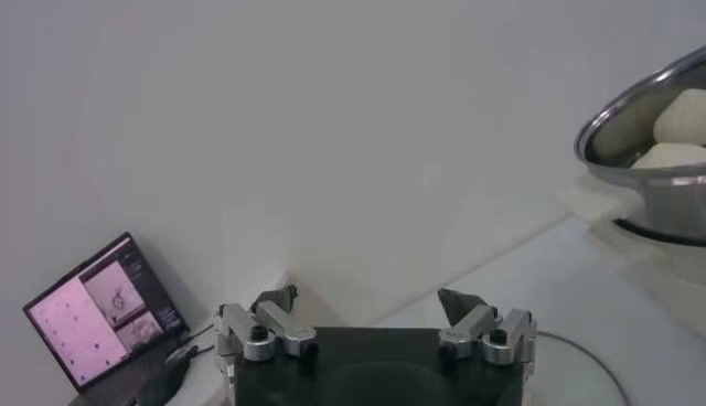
Prompt: If I'm looking through this camera, how far away is the spot at (x=213, y=375)?
Response: Approximately 0.502m.

Prompt: In three-dimensional space, how far apart are the spot at (x=331, y=220) and the spot at (x=383, y=142)?
Response: Approximately 0.183m.

Prompt: Which is the more faraway one, the spot at (x=597, y=236) or the spot at (x=667, y=234)?
Response: The spot at (x=597, y=236).

